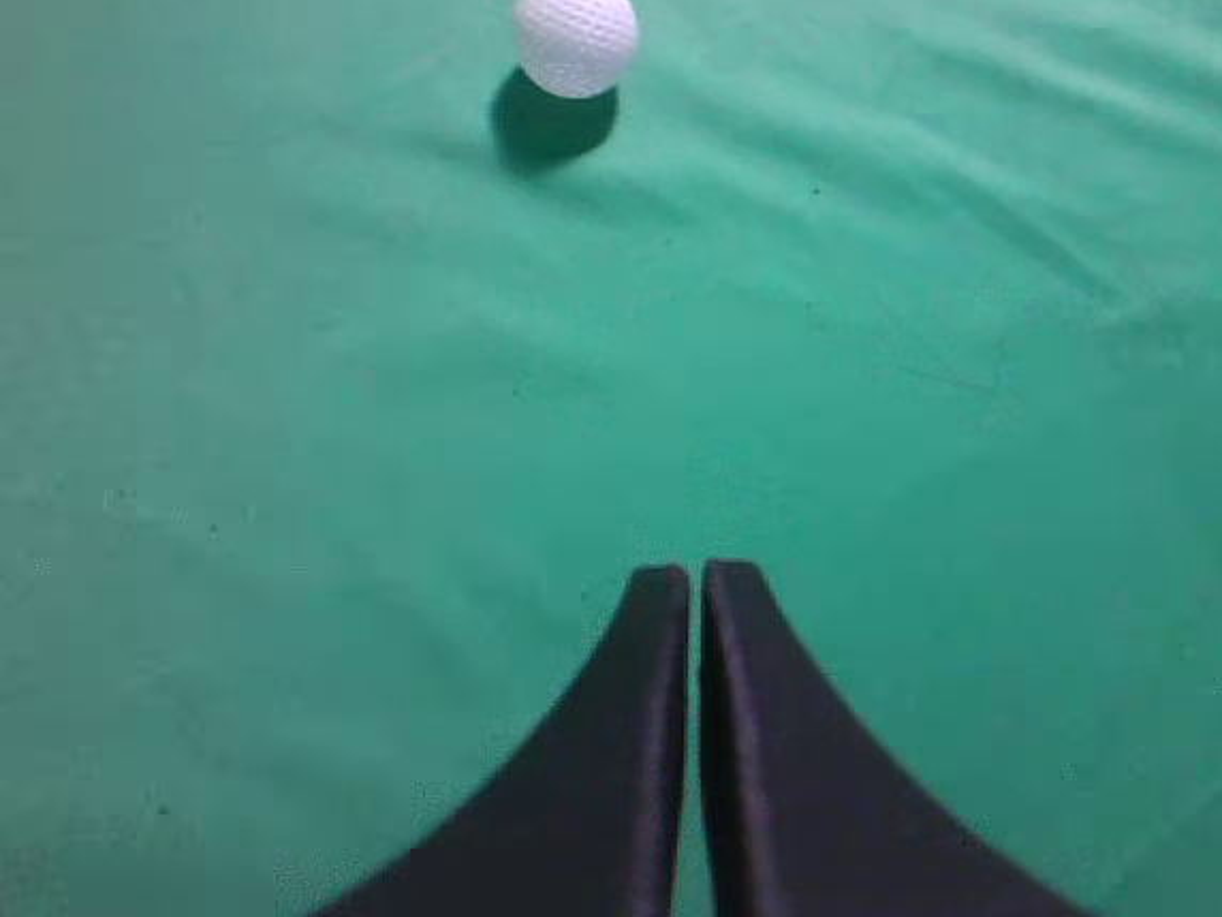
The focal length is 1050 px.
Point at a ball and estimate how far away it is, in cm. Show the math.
Pixel: (577, 20)
Endpoints: (520, 32), (637, 32)
Size in pixels = 637 − 520 = 117 px
Actual size ≈ 3.7 cm
Distance = focal length × actual size / size in pixels = 1050 × 3.7 / 117 = 33.2 cm
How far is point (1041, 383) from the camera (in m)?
0.33
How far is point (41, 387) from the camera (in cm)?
30.7
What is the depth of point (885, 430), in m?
0.32
